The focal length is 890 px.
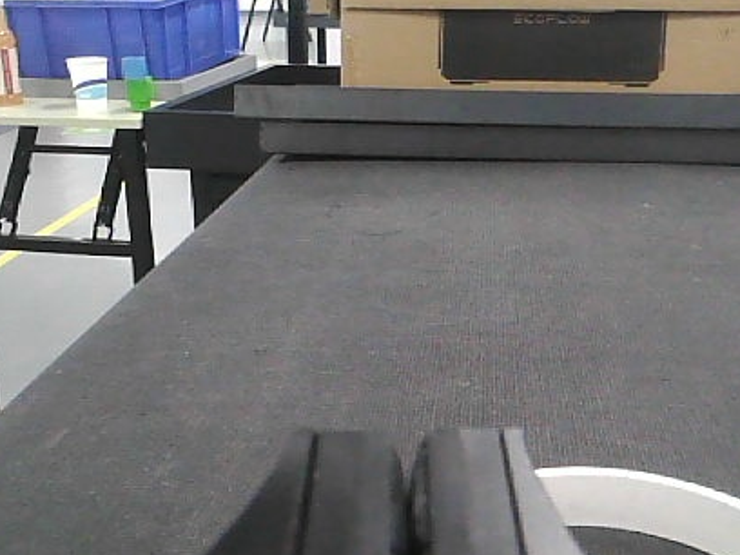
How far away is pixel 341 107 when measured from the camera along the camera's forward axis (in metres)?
1.009

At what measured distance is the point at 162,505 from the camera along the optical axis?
1.306ft

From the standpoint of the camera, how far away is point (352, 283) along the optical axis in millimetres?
649

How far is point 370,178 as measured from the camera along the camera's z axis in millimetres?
950

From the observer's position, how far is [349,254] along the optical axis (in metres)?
0.712

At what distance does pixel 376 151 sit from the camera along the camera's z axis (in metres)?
1.026

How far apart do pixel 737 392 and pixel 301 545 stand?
44.5 cm

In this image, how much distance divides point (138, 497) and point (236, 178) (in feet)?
3.658

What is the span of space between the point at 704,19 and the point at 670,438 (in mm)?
675

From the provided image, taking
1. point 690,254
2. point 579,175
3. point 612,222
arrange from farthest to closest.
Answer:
point 579,175, point 612,222, point 690,254

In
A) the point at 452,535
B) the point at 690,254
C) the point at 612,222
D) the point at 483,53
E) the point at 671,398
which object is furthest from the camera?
the point at 483,53

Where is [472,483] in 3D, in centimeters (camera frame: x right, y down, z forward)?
(1.1, 2.2, 9.7)

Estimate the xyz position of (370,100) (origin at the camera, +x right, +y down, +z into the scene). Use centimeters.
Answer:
(0.1, -19.9, 100.4)

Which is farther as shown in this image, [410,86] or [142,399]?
[410,86]

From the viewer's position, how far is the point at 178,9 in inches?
64.65

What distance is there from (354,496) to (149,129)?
1.432 meters

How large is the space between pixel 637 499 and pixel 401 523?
0.303 metres

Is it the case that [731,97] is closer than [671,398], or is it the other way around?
[671,398]

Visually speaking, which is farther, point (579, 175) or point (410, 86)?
point (410, 86)

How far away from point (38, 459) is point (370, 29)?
70.4cm

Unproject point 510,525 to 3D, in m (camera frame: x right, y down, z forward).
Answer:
(0.014, 0.024, 0.090)

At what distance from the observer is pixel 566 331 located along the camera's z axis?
56.1 cm

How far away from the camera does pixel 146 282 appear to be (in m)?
0.672
